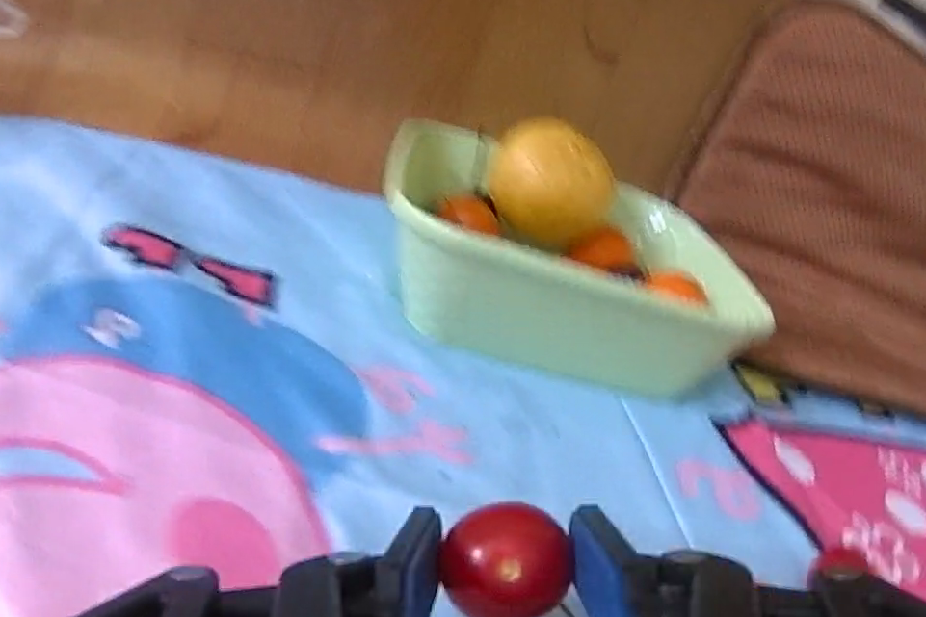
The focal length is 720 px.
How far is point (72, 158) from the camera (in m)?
0.31
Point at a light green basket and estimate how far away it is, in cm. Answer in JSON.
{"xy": [495, 297], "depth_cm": 27.4}
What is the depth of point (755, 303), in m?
0.32
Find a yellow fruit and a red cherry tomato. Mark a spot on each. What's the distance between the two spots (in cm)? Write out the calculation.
Yellow fruit: pixel (548, 175), depth ≈ 35.7 cm
Red cherry tomato: pixel (506, 562), depth ≈ 13.8 cm
Offset across the image ≈ 13.4 cm
Depth offset = 35.7 - 13.8 = 21.9 cm
Straight-line distance = sqrt(offset across the image^2 + depth offset^2) = sqrt(13.4^2 + 21.9^2) = 25.7 cm
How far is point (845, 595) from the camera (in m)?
0.09
